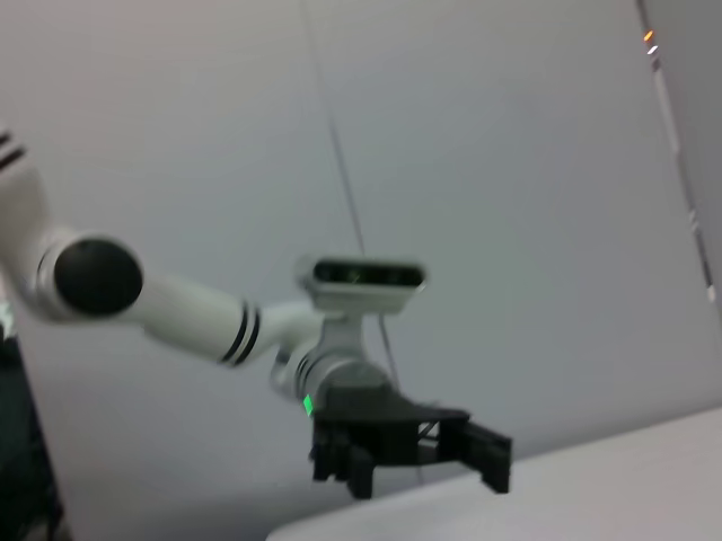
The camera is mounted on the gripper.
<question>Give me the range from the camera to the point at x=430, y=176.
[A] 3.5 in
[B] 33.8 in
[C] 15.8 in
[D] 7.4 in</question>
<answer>[B] 33.8 in</answer>
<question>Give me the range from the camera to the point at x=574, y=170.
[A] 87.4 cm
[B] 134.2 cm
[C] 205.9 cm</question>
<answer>[A] 87.4 cm</answer>
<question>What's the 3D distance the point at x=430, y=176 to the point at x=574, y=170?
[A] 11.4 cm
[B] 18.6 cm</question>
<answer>[B] 18.6 cm</answer>
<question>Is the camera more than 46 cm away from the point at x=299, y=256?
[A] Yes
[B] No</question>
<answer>[A] Yes</answer>
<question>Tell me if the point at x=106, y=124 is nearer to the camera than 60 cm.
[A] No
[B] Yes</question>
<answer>[A] No</answer>
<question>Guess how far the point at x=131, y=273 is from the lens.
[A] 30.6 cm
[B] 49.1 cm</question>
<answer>[B] 49.1 cm</answer>
